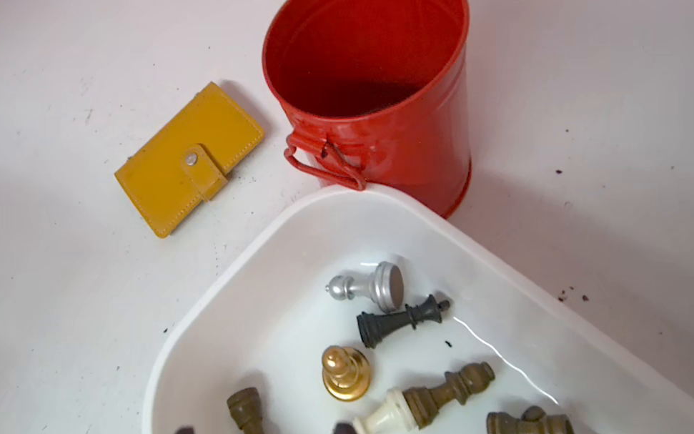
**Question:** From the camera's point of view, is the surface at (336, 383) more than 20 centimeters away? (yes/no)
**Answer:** yes

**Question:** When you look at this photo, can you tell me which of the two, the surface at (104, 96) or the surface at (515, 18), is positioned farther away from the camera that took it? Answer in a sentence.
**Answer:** Of the surface at (104, 96) and the surface at (515, 18), the more remote from the camera is the surface at (104, 96).

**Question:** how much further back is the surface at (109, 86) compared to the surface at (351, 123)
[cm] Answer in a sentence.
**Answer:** From the camera, the surface at (109, 86) is more distant than the surface at (351, 123) by 22 centimeters.

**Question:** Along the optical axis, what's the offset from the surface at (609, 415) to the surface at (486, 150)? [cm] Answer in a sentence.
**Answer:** The depth gap between the surface at (609, 415) and the farther surface at (486, 150) is 9 centimeters.

